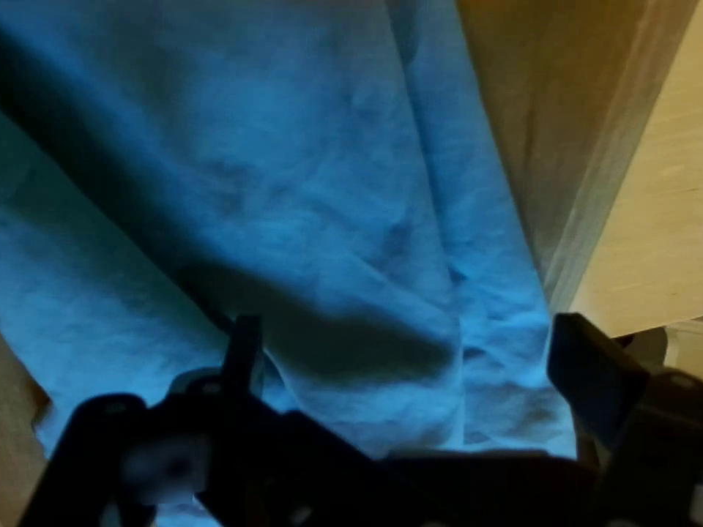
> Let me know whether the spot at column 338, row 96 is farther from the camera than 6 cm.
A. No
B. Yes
B
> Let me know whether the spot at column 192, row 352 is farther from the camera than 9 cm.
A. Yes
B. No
A
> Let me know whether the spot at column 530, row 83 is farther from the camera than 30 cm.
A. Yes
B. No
B
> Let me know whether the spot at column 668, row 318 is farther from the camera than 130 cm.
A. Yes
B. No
B
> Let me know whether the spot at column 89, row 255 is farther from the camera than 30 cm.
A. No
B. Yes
A
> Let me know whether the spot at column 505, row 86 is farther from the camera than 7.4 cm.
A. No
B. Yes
B
